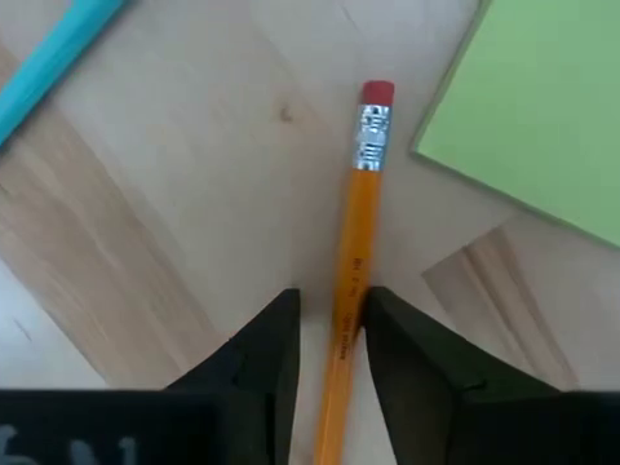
Distance of the orange pencil @ (349, 270) relative to point (22, 195), in centimetres? A rough figure will do. Reply in plain English. -> Around 8 cm, point to point.
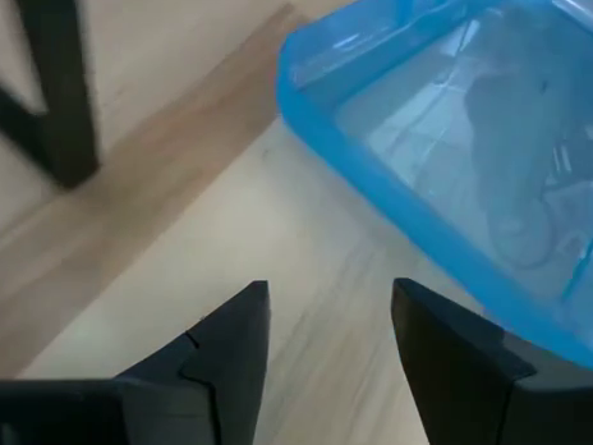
Distance of point (419, 72) relative to the lid @ (491, 184), in centimetres? A rough figure will do. Reply in plain English. -> Around 6 cm, point to point.
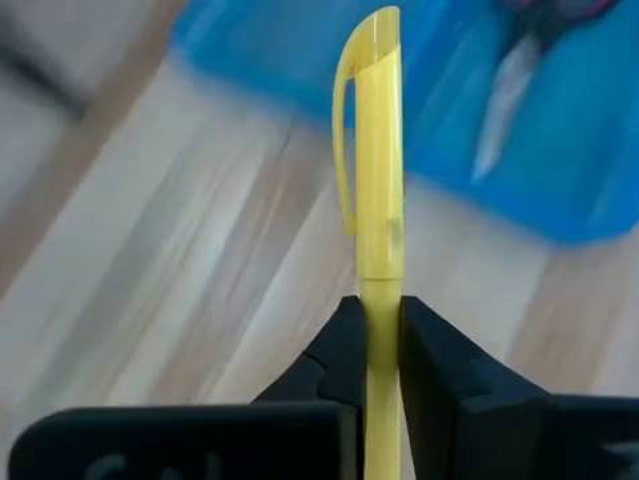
Distance of the yellow pen @ (380, 200) relative to point (25, 390), in centimetres? A rough figure will do. Reply in plain English. -> Around 24 cm, point to point.
